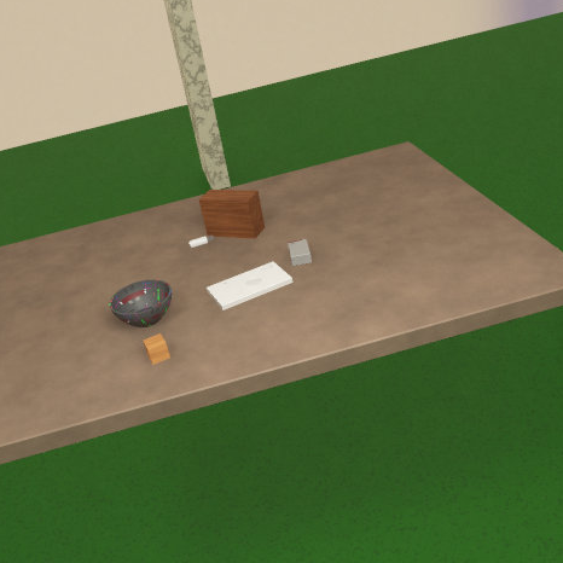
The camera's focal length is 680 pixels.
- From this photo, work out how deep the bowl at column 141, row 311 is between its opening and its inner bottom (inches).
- 1.4 inches
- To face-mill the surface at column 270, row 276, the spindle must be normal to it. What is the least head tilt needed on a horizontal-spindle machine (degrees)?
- 90 degrees
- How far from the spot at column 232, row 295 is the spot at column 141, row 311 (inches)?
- 5.4 inches
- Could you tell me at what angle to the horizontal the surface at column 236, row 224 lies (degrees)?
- 90 degrees
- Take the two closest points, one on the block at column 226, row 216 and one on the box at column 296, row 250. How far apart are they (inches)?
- 3.3 inches
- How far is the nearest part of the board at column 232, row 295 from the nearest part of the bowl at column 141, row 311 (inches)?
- 2.4 inches
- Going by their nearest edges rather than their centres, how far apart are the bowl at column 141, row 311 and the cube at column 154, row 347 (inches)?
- 1.7 inches
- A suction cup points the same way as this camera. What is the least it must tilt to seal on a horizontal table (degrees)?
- 59 degrees
